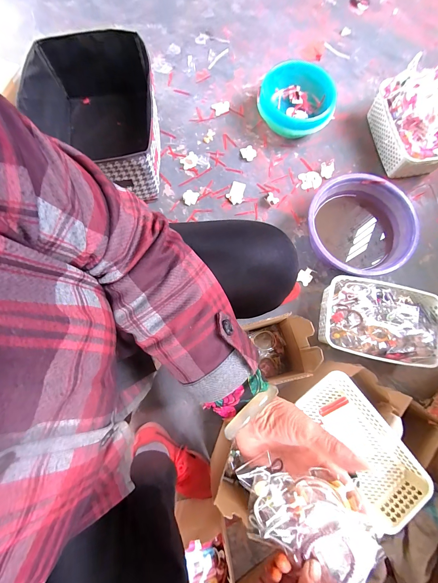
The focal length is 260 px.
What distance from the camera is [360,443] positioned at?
53.1 cm

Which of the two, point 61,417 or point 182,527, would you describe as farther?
point 182,527

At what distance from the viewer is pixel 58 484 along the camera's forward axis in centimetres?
17.9

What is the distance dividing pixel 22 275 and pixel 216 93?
3.368ft

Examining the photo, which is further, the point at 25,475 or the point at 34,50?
the point at 34,50

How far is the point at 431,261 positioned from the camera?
2.657ft

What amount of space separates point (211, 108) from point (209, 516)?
44.93 inches

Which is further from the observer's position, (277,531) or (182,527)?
(182,527)

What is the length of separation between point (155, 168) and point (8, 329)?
0.68m

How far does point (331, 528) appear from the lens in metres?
0.24

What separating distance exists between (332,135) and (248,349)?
2.857 feet

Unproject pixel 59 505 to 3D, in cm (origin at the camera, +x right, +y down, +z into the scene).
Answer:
(-11.4, 15.3, 18.7)

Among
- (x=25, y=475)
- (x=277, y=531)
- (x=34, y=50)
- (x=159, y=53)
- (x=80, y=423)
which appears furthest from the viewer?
(x=159, y=53)

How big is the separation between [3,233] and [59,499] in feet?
0.60

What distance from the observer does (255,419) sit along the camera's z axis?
264 mm

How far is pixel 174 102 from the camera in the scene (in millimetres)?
906

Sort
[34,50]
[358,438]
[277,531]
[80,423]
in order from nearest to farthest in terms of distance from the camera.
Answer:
1. [80,423]
2. [277,531]
3. [358,438]
4. [34,50]

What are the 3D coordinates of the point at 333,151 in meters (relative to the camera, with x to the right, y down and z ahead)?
(0.370, -0.452, 0.846)

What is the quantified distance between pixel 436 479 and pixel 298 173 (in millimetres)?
852

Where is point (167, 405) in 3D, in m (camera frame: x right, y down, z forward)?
(-0.138, 0.307, 0.703)

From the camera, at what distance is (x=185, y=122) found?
0.89 meters

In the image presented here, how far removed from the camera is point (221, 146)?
85.9 cm

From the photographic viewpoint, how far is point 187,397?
0.71m
